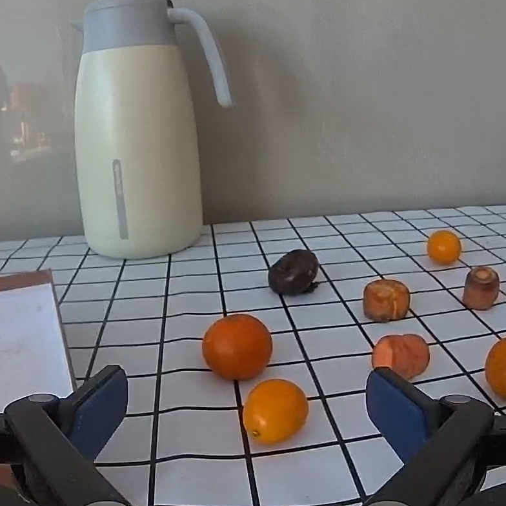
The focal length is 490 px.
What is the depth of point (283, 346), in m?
0.32
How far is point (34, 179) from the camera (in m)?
0.58
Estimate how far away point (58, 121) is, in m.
0.56
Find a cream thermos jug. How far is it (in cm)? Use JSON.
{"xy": [138, 174], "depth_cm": 45.6}
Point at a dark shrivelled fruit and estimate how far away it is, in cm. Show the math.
Position in the image: (292, 276)
Edge pixels: (269, 273), (318, 270)
Size in pixels = sqrt((318 - 269)^2 + (273 - 270)^2) = 49 px
True size: about 4.0 cm
Depth = focal length * true size / size in pixels = 490 * 4.0 / 49 = 40.0 cm
